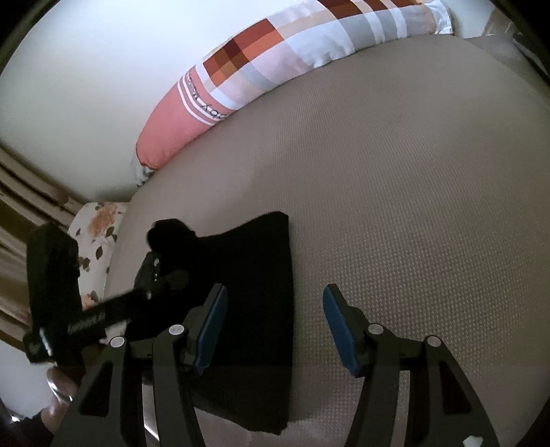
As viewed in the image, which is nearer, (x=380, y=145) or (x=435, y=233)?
(x=435, y=233)

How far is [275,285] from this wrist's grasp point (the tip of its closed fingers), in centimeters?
6.0

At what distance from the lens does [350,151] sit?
20.8cm

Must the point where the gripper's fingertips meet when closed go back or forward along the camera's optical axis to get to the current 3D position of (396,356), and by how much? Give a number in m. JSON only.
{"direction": "back", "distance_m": 0.066}

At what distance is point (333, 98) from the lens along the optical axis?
0.855 ft

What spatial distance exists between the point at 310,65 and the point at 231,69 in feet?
0.506

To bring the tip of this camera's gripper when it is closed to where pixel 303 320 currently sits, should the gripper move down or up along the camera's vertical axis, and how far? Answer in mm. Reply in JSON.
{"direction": "down", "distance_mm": 36}

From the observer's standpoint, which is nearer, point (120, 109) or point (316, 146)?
point (316, 146)

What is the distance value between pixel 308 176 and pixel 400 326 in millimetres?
175

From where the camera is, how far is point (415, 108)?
17.6 cm

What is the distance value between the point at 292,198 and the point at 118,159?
0.799m

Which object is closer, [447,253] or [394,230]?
[447,253]

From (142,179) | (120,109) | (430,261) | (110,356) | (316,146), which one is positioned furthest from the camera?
(142,179)

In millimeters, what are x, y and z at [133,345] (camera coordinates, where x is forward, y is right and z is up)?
(67, -59, -47)

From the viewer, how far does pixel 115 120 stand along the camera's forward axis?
48.6 cm

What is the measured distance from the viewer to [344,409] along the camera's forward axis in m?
0.114

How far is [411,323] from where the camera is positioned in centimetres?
11.8

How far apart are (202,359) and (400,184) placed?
0.635ft

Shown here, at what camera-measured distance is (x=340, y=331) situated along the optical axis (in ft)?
0.303

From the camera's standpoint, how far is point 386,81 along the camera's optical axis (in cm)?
21.5

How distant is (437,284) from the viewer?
0.383 feet

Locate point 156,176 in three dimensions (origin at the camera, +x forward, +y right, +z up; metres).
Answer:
(0.597, -0.377, 0.187)

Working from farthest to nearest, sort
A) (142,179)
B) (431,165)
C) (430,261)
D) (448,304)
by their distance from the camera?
(142,179) → (431,165) → (430,261) → (448,304)

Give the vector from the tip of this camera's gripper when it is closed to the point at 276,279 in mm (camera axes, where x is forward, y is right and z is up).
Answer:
(62, 2, -5)

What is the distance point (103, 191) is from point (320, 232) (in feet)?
3.679

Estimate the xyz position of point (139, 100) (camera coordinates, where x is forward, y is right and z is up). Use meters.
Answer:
(0.440, -0.393, 0.392)

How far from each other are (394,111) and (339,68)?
183mm
